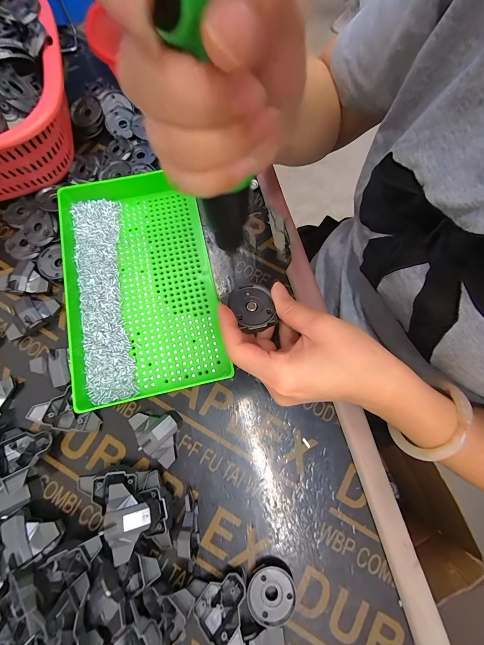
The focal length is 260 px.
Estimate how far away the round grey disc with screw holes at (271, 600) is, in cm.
23.5
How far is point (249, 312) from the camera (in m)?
0.224
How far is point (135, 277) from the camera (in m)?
0.272
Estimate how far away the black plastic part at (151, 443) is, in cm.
26.3
